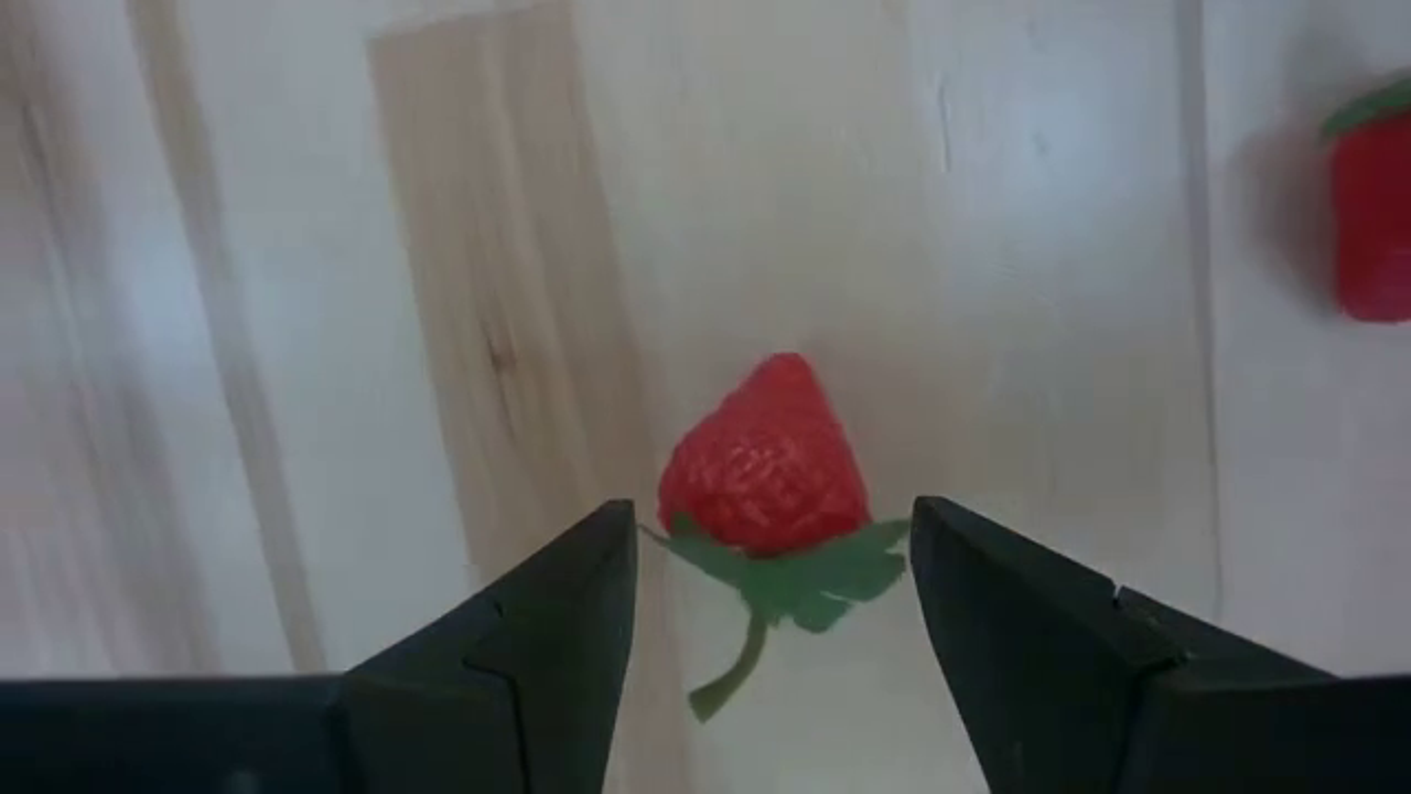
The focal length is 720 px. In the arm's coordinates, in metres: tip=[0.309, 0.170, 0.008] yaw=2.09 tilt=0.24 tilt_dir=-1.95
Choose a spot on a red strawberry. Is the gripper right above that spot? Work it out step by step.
Red strawberry: at (761, 477)
Where the gripper would land: (776, 522)
Gap right in the picture ≈ -0.002 m
Gap up in the picture ≈ 0.009 m
Picture right, in the arm's axes = (cos(yaw), sin(yaw)) = (cos(2.09), sin(2.09)) = (-0.496, 0.868)
Picture up, in the arm's axes = (-sin(yaw), cos(yaw)) = (-0.868, -0.496)
Move = gap right * picture right + gap up * picture up = -0.002 * (-0.496, 0.868) + 0.009 * (-0.868, -0.496) = (-0.007, -0.006) m
New position = tip + move = (0.309, 0.170) + (-0.007, -0.006) = (0.302, 0.164) m
Length of the move = sqrt((-0.007)^2 + (-0.006)^2) = 0.009 m
Lined up (within 0.02 m)? 0.009 < 0.02, so yes
